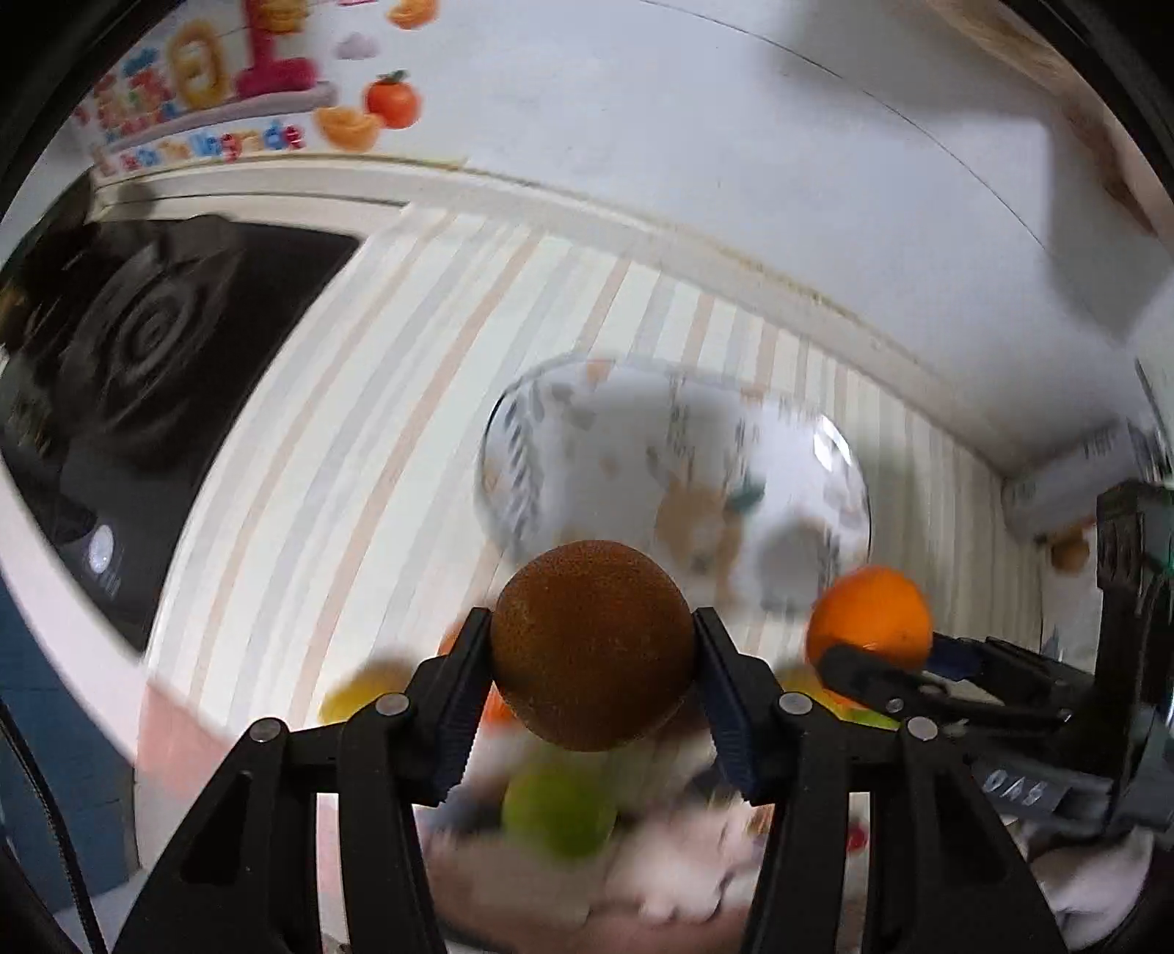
[request] If some code reports x(the dark brown fruit seen at (593,627)) > x(the bright orange seen at (874,607)) for this photo, which way across the image, right or left, does its x-axis run?
(A) right
(B) left
[reply] B
[request] Which half of the picture (left or right) would you mask so that the bright orange seen at (874,607) stays visible?
(A) left
(B) right
[reply] A
